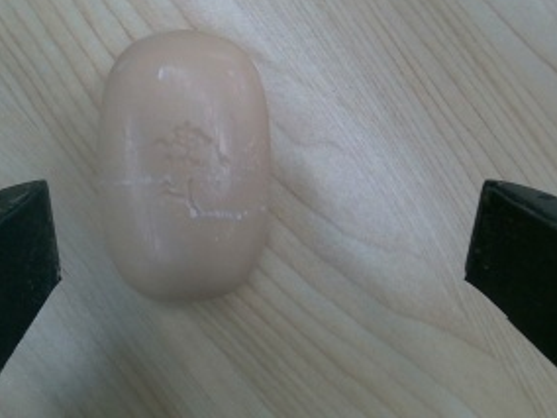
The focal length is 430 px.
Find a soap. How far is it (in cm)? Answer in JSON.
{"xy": [183, 130], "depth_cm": 13.3}
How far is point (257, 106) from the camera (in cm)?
13.8
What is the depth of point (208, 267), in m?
0.139
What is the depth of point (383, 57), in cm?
15.9
